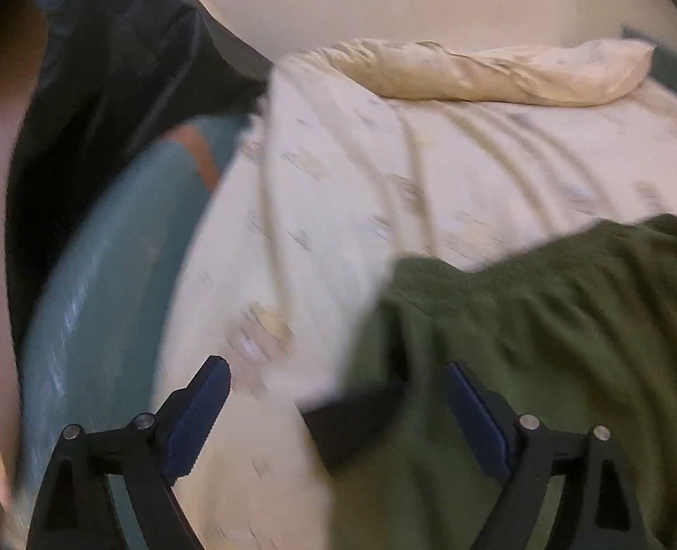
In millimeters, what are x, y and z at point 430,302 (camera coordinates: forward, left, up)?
(187, -61, -18)

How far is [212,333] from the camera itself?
18.8cm

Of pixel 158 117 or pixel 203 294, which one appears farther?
pixel 158 117

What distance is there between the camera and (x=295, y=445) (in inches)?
6.21

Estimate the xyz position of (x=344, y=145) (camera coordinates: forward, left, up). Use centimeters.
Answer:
(35.9, -0.8, 17.1)

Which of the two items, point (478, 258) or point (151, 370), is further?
point (478, 258)

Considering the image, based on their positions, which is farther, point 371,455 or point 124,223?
point 124,223

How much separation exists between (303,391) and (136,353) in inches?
5.11

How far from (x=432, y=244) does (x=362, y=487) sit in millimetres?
215

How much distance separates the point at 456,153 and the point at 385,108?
179 mm

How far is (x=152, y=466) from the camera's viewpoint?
0.05m

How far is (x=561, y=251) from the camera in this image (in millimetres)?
182

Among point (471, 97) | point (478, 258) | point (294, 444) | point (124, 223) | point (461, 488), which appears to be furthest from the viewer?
point (471, 97)

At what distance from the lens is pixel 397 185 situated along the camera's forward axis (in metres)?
0.33

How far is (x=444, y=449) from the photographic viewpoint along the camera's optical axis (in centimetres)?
12.7

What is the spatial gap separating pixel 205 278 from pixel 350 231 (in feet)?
0.45

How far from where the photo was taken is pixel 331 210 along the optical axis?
0.28 meters

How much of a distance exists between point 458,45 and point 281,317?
674 mm

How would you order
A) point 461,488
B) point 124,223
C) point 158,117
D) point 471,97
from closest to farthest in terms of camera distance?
1. point 461,488
2. point 124,223
3. point 158,117
4. point 471,97

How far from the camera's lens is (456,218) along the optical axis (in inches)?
11.02

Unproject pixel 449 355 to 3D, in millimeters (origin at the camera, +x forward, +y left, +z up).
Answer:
(158, -65, -47)

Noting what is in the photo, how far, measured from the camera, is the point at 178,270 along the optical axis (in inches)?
9.58

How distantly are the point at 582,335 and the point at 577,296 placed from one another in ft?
0.11
